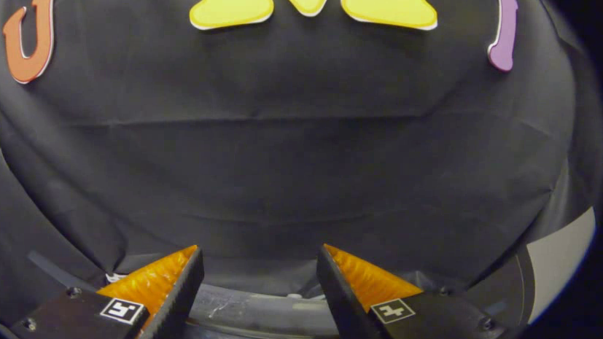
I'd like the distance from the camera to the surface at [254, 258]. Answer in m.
0.53 meters.
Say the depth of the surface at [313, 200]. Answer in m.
0.47 meters.
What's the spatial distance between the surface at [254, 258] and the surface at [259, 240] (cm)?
7 centimeters.
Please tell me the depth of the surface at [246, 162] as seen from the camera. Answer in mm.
416 millimeters.
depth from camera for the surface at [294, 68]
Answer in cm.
32 centimeters.
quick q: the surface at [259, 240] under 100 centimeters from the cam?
Yes.
